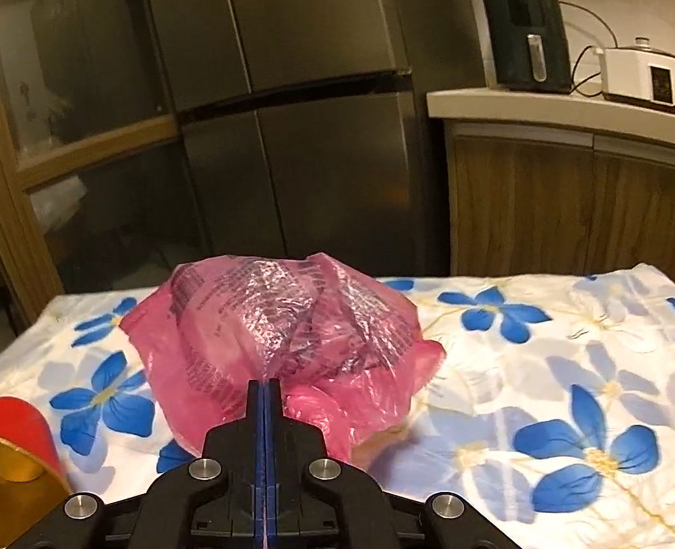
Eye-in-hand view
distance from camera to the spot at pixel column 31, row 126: 75.4 centimeters
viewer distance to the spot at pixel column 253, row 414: 10.1 centimeters
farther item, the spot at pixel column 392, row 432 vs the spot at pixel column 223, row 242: the spot at pixel column 223, row 242
